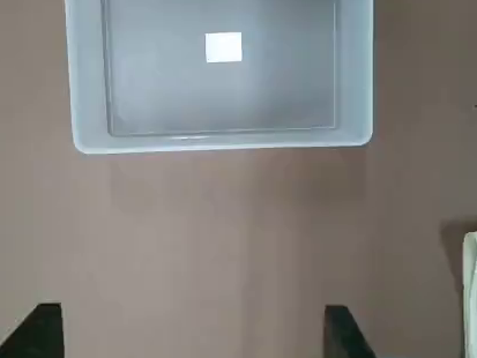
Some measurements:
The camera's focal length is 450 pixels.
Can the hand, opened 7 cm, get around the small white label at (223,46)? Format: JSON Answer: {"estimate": true}
